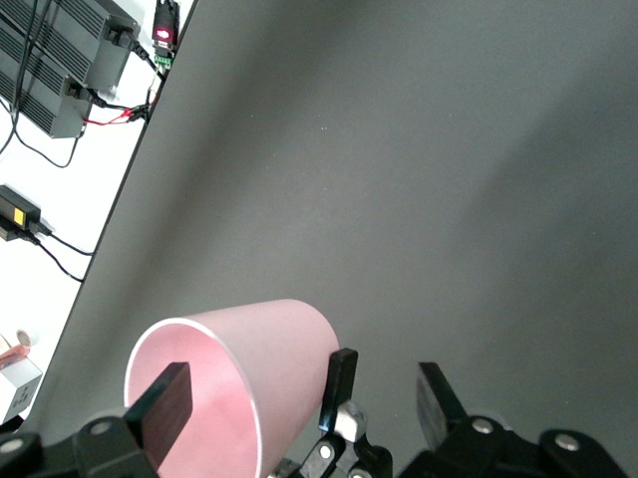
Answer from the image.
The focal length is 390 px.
Which is the closer of the two, the point at (x=79, y=461) or the pink cup at (x=250, y=373)?

the point at (x=79, y=461)

I'm trying to figure out if the point at (x=194, y=91) or the point at (x=246, y=367) is closer to the camera. Which?

the point at (x=246, y=367)

Which is closer: the point at (x=487, y=153), the point at (x=172, y=455)?

the point at (x=172, y=455)

